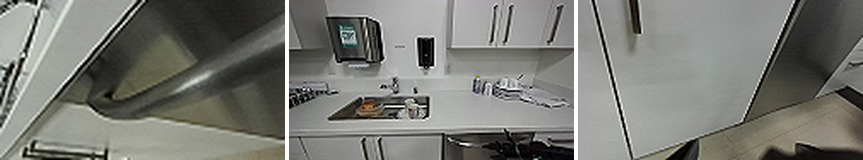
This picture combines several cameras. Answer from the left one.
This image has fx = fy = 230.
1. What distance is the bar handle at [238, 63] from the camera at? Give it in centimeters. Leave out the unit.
14
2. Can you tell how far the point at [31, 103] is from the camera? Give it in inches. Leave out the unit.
14
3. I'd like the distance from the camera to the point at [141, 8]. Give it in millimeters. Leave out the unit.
189
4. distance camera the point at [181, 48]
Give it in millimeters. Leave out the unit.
215
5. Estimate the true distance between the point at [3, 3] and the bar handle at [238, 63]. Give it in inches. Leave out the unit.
41
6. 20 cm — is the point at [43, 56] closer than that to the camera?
no
